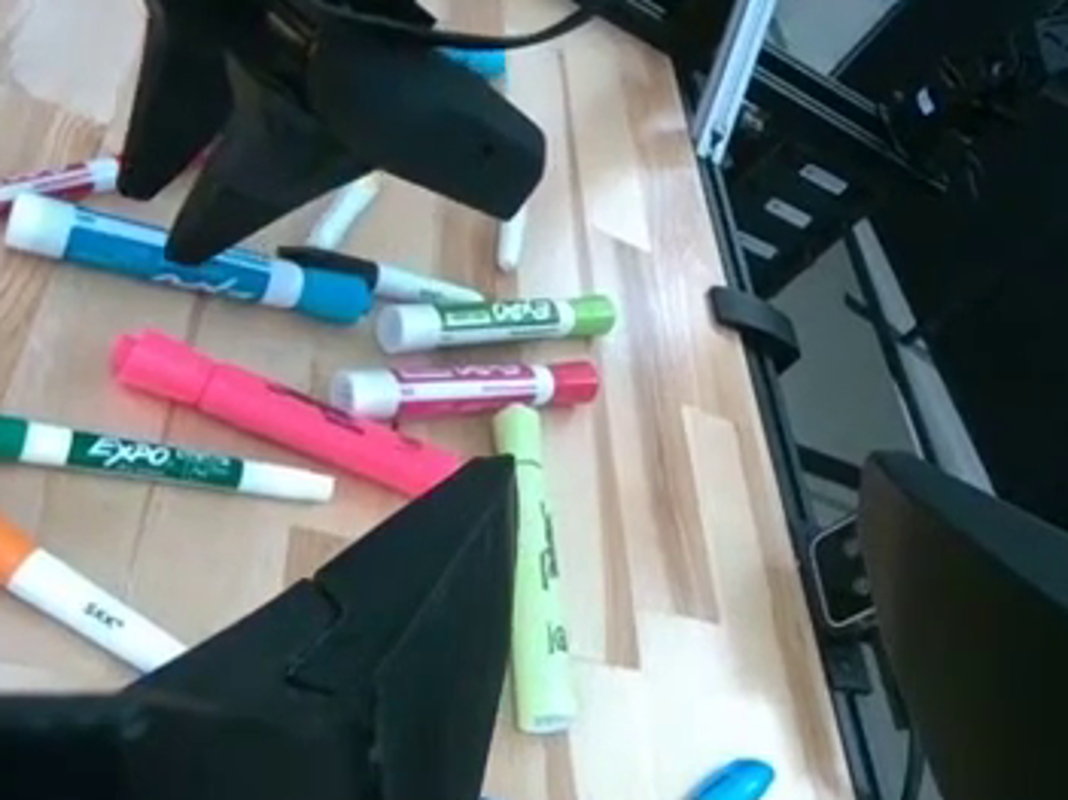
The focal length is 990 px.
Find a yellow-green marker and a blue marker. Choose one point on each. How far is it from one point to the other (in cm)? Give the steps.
Yellow-green marker: pixel (537, 652), depth ≈ 31.7 cm
Blue marker: pixel (86, 235), depth ≈ 31.2 cm
Difference in the image plane ≈ 19.6 cm
Depth difference = 31.7 − 31.2 = 0.5 cm
Straight-line distance = √(difference in the image plane² + depth difference²) = √(19.6² + 0.5²) = 19.6 cm
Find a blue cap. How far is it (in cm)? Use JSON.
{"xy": [734, 789], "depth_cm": 33.4}
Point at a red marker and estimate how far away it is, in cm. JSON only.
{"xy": [159, 366], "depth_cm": 30.1}
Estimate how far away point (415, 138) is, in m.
0.238
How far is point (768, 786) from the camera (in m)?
0.347
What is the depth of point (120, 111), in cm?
37.3
